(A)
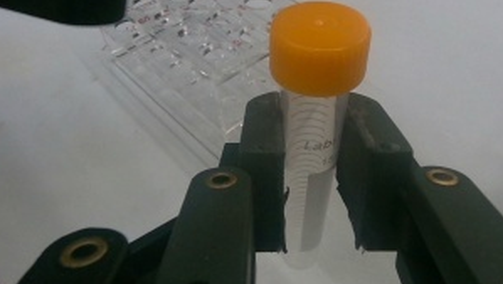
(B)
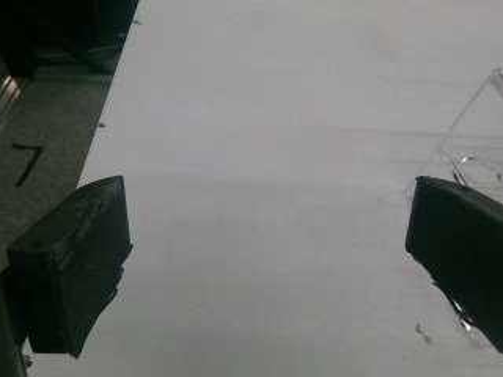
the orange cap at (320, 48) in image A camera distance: 6.0 centimetres
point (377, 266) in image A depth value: 18.2 centimetres
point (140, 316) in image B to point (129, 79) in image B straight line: 15.9 centimetres
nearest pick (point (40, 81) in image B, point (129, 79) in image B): point (129, 79) in image B
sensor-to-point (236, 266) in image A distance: 5.4 centimetres
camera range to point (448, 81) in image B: 26.5 centimetres
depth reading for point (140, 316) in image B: 13.1 centimetres
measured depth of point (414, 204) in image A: 6.9 centimetres
